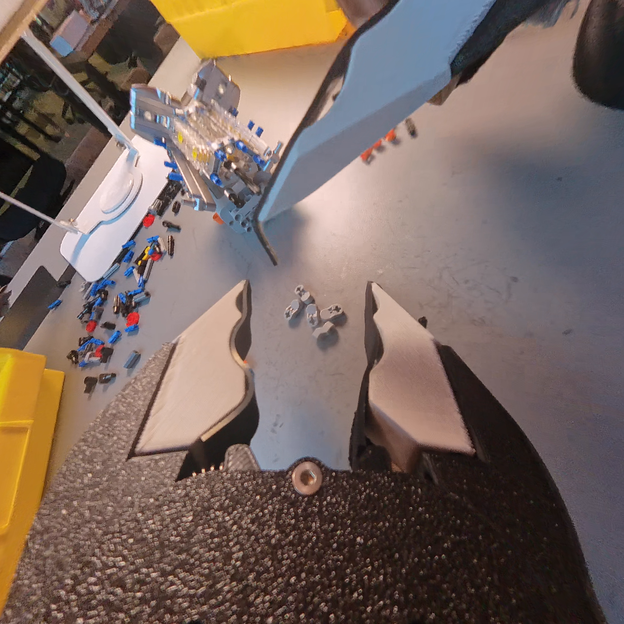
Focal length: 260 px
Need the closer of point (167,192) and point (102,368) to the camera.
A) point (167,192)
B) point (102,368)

B

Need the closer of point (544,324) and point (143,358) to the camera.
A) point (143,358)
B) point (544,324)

B

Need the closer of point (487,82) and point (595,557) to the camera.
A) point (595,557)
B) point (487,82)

A

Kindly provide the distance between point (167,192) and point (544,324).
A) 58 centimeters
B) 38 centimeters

B

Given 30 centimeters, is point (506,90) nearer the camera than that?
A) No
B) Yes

B

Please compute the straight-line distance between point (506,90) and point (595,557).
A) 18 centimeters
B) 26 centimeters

B

